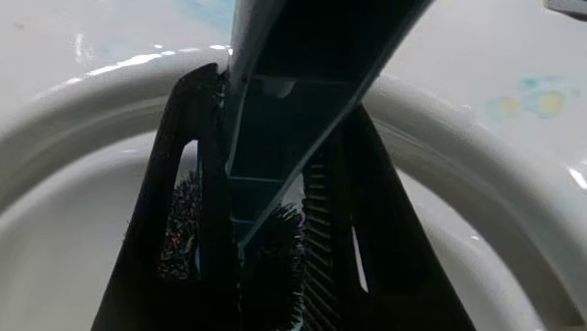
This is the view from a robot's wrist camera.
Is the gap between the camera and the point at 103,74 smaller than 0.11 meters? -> No.
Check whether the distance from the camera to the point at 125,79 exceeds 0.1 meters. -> Yes.
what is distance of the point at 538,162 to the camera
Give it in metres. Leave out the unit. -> 0.230
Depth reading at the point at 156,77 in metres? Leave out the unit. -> 0.229
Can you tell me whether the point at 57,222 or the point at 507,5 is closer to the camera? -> point at 507,5
